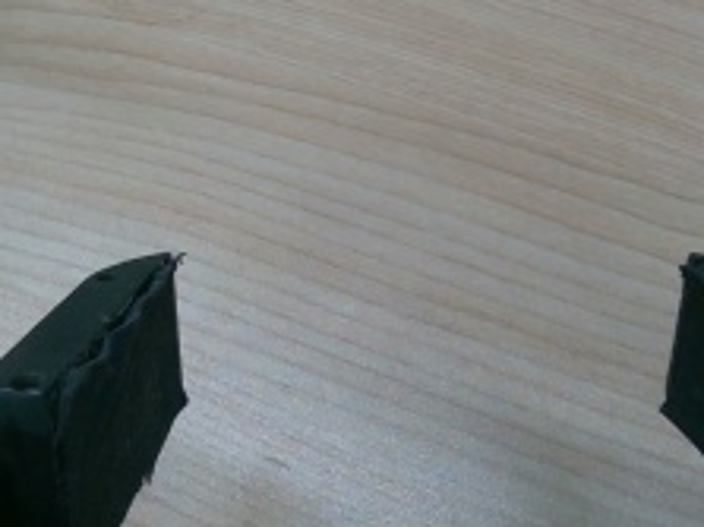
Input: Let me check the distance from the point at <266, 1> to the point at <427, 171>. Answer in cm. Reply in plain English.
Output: Measured point to point, the point at <266, 1> and the point at <427, 171> are 8.0 cm apart.
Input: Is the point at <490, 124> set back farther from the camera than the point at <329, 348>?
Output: yes
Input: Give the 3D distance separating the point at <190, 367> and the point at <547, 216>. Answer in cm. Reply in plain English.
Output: As the crow flies, the point at <190, 367> to the point at <547, 216> is 8.7 cm.
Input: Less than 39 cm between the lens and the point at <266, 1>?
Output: yes
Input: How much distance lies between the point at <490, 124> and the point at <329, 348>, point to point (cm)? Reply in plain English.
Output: In the real scene, the point at <490, 124> and the point at <329, 348> are separated by 7.4 cm, point to point.
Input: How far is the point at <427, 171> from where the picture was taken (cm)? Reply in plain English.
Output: The photo places the point at <427, 171> at a depth of 16.8 cm.
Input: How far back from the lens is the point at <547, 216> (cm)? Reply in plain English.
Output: The point at <547, 216> sits 16.0 cm from the camera.
